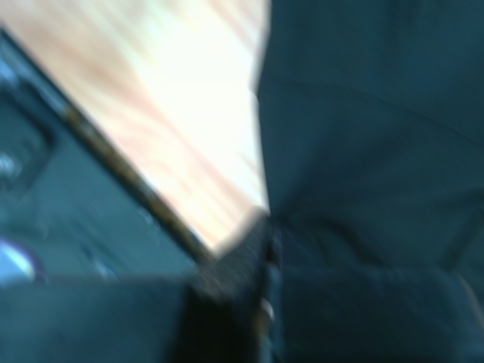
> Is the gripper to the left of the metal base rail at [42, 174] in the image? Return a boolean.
false
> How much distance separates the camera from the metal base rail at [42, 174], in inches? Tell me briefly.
9.8 inches from the camera.
